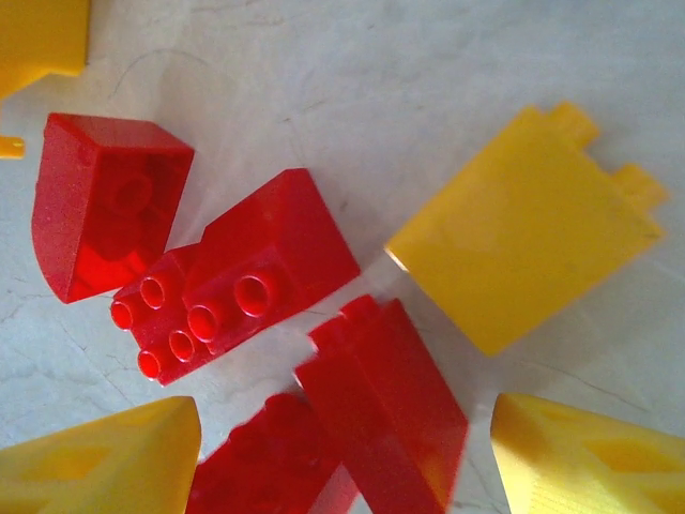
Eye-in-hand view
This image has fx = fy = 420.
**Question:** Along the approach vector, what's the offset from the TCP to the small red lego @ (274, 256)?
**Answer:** Close to 0.9 cm.

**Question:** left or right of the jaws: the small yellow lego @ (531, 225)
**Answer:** That's right.

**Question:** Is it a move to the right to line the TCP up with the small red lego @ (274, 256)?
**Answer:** no

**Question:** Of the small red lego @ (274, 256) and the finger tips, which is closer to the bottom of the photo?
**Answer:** The finger tips are nearer the bottom of the photo than the small red lego @ (274, 256).

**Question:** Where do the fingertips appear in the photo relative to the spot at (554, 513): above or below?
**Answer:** The fingertips appear above the spot at (554, 513) in the photo.

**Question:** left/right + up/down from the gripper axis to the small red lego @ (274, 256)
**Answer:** Shift 1.4 cm left and 3.5 cm up.

